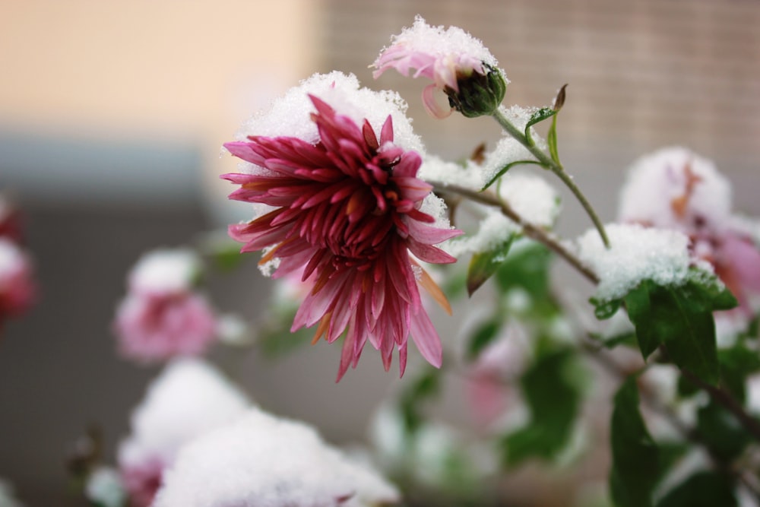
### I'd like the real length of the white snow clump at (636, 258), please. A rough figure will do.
1 inch

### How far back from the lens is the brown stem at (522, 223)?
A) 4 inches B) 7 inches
B)

